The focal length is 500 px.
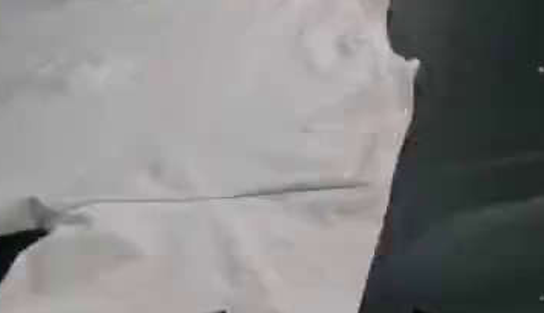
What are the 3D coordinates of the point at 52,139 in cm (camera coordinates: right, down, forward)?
(-16.7, -1.2, 39.1)

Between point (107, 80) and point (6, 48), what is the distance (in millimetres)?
167

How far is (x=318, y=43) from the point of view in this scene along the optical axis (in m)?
0.458

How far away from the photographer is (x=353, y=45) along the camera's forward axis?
446mm

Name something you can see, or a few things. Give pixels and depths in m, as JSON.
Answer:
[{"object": "shirt", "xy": [142, 127], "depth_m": 0.387}]

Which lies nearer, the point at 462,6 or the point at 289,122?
the point at 289,122

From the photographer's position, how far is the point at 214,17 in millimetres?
540

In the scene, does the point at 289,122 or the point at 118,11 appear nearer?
the point at 289,122

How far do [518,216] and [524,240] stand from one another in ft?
0.061

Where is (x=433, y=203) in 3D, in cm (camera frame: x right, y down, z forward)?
(9.4, 2.7, 28.4)

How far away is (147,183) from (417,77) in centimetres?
22.6

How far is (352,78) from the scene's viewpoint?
1.316 feet

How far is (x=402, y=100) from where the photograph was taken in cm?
36.9

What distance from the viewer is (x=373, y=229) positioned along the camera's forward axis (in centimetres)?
26.8

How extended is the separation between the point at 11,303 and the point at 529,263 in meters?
0.259

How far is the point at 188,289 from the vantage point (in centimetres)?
24.1

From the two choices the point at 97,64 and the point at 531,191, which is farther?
the point at 97,64

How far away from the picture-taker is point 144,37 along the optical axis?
1.723ft
